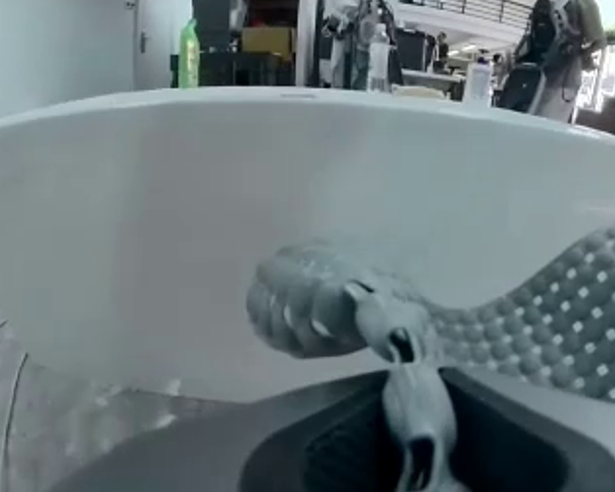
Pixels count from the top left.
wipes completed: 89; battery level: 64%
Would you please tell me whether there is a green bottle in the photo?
Yes, there is.
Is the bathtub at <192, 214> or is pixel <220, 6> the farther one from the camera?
pixel <220, 6>
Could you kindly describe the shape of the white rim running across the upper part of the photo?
A long, gentle curve.
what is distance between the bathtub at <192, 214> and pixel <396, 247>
27.4 cm
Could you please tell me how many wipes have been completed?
89 wipes have been completed.
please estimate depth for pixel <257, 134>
34.5 cm
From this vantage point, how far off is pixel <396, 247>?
38.8 cm
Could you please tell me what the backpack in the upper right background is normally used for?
It is normally used for carrying personal belongings on one's back.
